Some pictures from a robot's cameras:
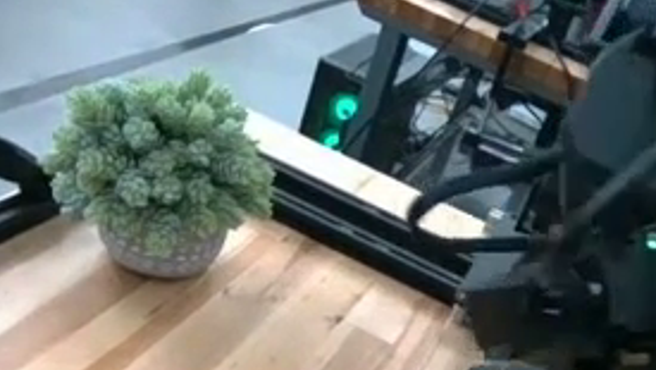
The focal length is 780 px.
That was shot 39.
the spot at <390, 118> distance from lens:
218.7 centimeters.
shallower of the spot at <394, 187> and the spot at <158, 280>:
The spot at <158, 280>.
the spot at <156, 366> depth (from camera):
52.6 centimeters.
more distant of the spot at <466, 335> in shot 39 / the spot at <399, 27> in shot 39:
The spot at <399, 27> in shot 39.
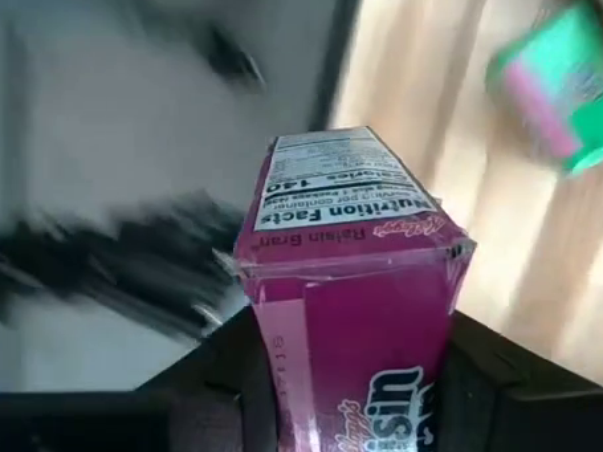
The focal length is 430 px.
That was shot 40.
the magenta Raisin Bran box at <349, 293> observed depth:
7.2 centimeters.
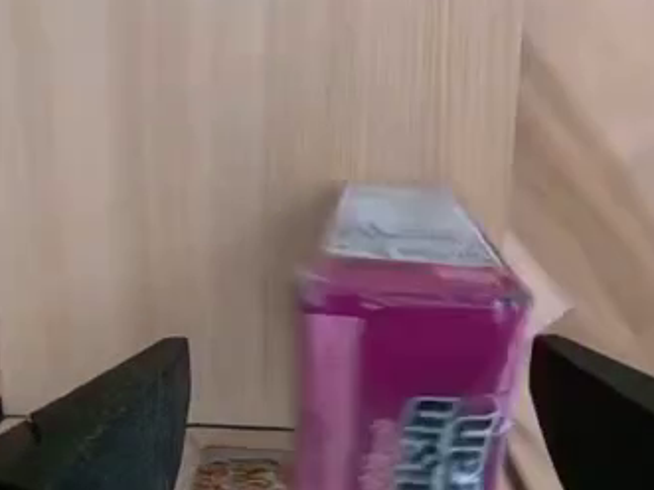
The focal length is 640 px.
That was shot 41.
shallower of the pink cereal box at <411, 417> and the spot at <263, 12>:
The pink cereal box at <411, 417>.
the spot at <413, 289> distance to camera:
11.9 centimeters.
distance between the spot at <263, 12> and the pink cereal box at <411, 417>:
15.9 centimeters.
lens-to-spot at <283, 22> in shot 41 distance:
22.6 centimeters.
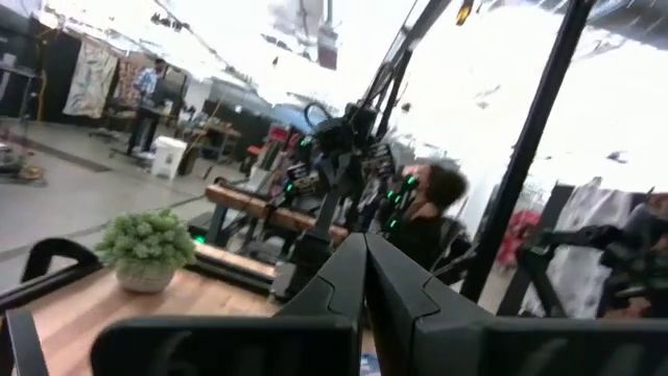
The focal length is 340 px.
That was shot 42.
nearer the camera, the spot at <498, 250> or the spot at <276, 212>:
The spot at <498, 250>.
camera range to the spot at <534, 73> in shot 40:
21.2 centimeters.
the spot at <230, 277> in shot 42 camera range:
75.3 centimeters.
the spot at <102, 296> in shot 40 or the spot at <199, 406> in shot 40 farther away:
The spot at <102, 296> in shot 40.
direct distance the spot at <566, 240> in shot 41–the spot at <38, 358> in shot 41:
23.1 centimeters.
